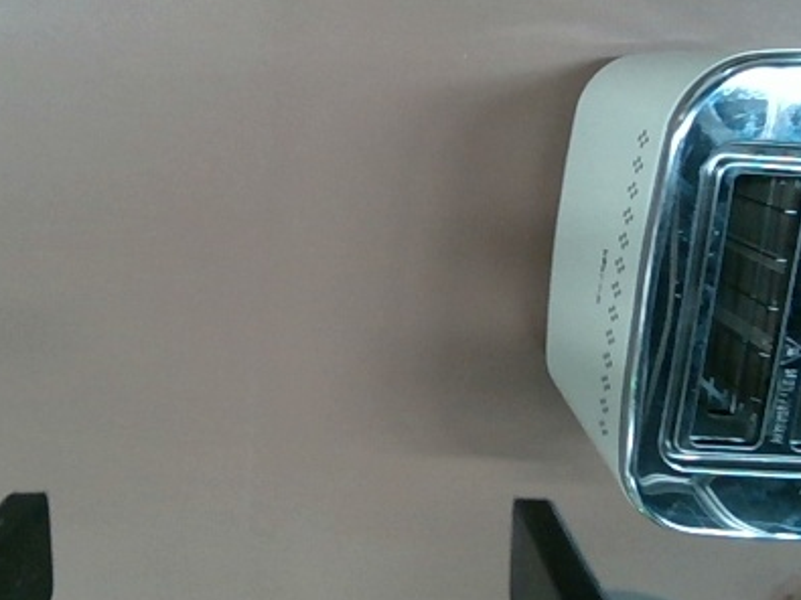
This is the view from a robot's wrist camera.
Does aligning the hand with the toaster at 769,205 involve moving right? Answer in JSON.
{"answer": true}

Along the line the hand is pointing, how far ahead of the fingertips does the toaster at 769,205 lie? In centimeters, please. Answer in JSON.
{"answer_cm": 22.1}

